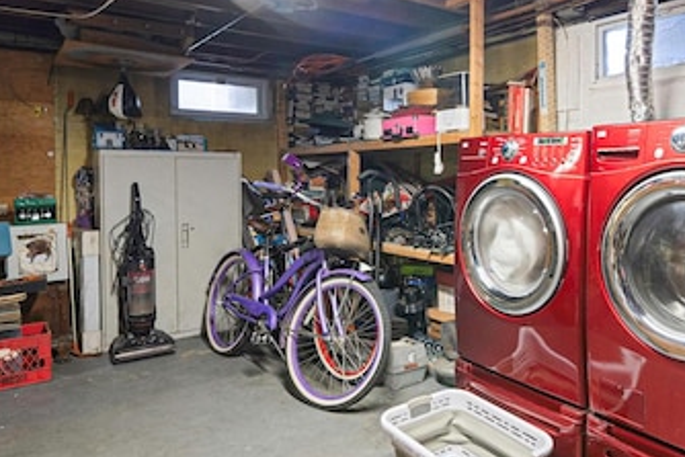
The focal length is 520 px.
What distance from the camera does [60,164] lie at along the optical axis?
4.91m

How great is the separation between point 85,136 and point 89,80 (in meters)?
0.49

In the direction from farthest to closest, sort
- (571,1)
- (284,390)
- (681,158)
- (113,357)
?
1. (113,357)
2. (284,390)
3. (571,1)
4. (681,158)

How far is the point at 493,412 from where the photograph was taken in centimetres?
241

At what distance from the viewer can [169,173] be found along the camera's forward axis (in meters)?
4.79

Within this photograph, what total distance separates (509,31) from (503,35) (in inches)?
2.7

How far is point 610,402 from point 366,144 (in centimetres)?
273

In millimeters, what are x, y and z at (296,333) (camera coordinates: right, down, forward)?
(-237, 618, 3391)

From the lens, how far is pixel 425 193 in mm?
4062

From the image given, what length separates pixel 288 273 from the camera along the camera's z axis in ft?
12.1

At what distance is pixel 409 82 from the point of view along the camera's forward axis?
4056 mm

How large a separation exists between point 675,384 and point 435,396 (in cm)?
116

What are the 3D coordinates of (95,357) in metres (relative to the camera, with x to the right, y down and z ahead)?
(-1.81, 0.95, 4.58)

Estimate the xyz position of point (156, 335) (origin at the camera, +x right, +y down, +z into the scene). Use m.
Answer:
(-1.40, 0.81, 4.65)

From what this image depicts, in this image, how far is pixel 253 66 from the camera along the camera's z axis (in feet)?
17.8

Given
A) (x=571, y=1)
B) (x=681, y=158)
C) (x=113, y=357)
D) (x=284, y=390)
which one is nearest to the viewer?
(x=681, y=158)

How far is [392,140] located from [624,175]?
2200 millimetres

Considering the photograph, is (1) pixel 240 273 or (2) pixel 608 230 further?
(1) pixel 240 273

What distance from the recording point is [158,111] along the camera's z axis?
17.0ft

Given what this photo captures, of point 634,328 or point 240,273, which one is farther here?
point 240,273

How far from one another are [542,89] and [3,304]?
389 centimetres

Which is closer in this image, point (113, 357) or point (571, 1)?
point (571, 1)

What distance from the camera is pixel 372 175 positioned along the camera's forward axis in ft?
14.5
